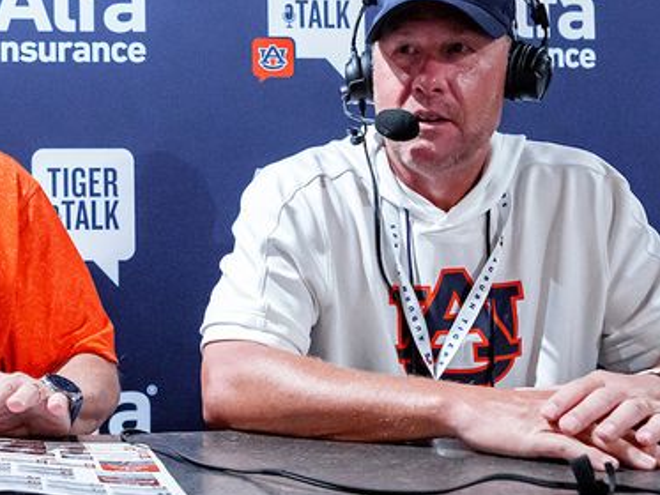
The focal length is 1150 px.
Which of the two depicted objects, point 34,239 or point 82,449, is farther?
point 34,239

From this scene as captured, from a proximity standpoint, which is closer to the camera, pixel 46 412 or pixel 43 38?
pixel 46 412

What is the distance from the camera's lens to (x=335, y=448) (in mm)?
1339

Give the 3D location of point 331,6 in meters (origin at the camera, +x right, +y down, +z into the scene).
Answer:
(0.00, -0.52, 2.49)

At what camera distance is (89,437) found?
1383 mm

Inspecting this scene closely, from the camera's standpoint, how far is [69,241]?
1.97 m

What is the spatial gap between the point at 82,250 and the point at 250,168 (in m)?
0.40

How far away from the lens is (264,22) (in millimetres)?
2460

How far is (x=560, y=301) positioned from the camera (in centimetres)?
190

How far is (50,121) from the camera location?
2351 millimetres

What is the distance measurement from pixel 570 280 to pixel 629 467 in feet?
2.42

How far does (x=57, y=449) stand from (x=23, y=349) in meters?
0.70

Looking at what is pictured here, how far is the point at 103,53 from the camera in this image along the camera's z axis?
2.37 metres

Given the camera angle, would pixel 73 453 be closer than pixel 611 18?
Yes

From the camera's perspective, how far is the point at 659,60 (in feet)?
8.84

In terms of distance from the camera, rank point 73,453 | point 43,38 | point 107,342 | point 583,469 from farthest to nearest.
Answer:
point 43,38, point 107,342, point 73,453, point 583,469

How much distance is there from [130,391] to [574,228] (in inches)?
39.4

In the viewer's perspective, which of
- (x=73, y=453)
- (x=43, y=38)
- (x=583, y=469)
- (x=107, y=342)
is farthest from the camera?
(x=43, y=38)

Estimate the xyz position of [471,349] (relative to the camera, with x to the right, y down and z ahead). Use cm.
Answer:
(22, 16, 183)

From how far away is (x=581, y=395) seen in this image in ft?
4.12

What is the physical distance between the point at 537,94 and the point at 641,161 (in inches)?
33.7

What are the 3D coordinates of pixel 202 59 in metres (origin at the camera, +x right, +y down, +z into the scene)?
(-0.27, -0.40, 2.42)

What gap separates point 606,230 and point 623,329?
0.54 feet
